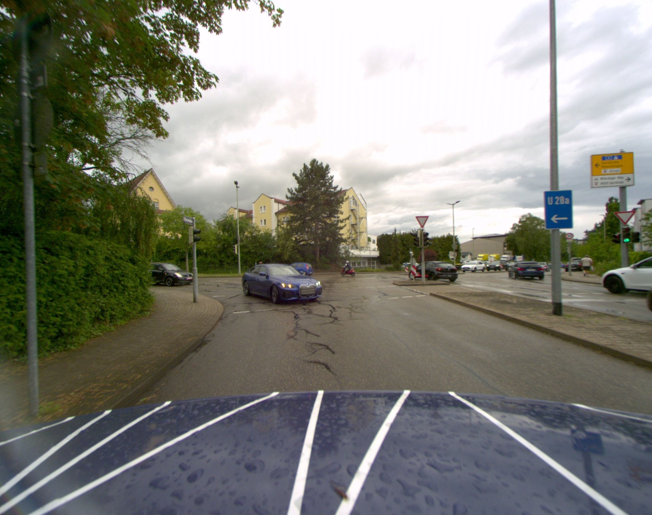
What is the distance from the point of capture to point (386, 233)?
2450 inches

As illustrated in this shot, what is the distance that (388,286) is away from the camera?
1508 centimetres

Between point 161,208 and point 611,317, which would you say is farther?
point 161,208

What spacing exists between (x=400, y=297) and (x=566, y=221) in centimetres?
599

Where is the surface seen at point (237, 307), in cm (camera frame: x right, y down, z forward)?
(-332, 186, 938)

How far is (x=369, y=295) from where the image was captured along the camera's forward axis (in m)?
11.6

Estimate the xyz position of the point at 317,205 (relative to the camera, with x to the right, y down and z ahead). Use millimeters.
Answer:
(-1243, -6992, 34674)

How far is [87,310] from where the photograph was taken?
483 centimetres

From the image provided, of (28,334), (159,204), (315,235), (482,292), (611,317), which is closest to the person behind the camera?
(28,334)

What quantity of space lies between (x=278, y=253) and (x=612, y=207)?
2172 inches

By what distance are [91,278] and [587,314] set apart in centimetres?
1204

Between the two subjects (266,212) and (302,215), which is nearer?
(302,215)

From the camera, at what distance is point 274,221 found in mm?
57967

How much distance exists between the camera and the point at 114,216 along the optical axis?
6297 millimetres

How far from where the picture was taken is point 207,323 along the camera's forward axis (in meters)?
6.71

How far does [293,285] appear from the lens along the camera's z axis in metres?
9.05

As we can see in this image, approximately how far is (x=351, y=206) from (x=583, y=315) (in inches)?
1953

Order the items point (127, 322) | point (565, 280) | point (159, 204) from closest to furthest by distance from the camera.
1. point (127, 322)
2. point (565, 280)
3. point (159, 204)

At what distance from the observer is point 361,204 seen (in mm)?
58952

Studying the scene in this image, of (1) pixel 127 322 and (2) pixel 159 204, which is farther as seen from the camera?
(2) pixel 159 204

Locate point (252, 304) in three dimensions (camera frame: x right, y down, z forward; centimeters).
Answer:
(-291, 186, 996)

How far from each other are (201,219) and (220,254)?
40.1 ft

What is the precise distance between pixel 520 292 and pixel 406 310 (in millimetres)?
7373
